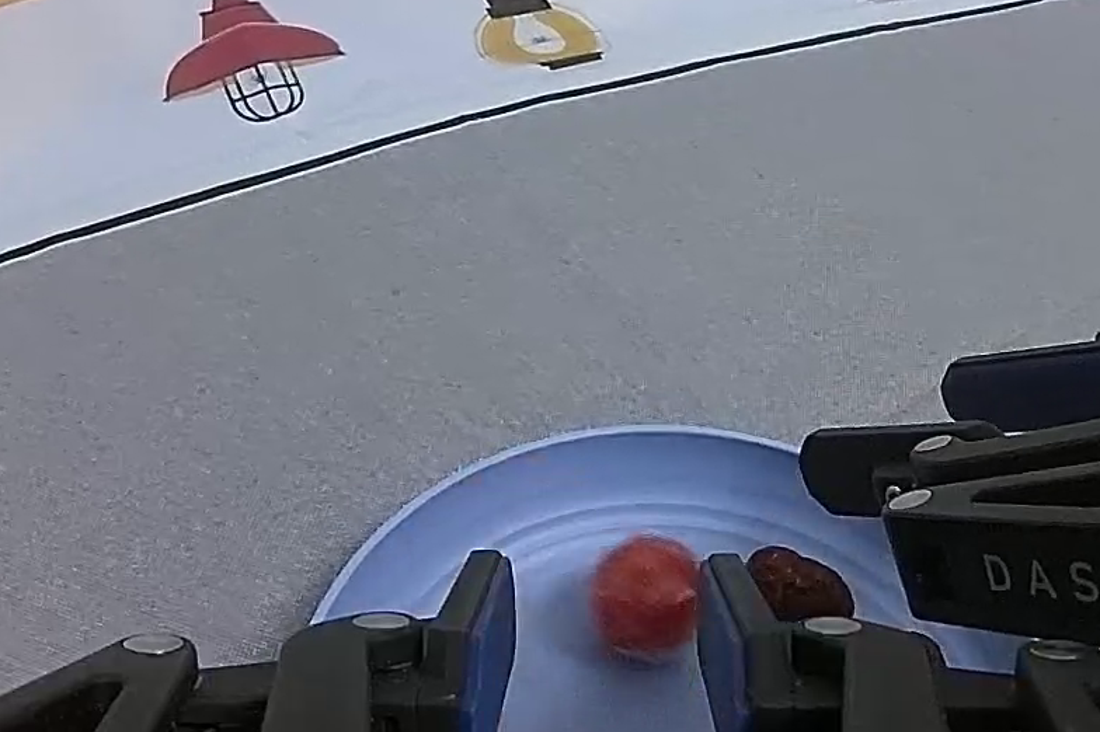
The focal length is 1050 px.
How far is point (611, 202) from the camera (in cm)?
41.0
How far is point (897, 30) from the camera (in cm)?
57.4
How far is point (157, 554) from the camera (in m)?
0.267
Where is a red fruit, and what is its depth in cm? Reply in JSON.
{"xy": [644, 579], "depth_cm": 26.2}
